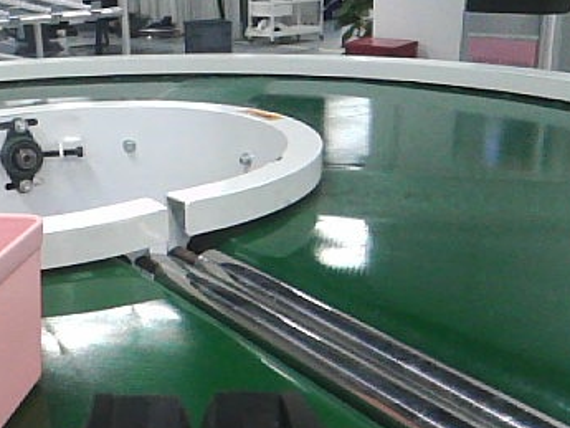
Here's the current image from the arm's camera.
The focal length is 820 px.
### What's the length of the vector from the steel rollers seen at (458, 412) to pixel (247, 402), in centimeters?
approximately 38 centimeters

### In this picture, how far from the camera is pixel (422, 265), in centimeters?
approximately 68 centimeters

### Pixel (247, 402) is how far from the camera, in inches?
approximately 4 inches

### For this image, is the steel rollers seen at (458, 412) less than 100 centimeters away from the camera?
yes

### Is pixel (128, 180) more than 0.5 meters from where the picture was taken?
yes

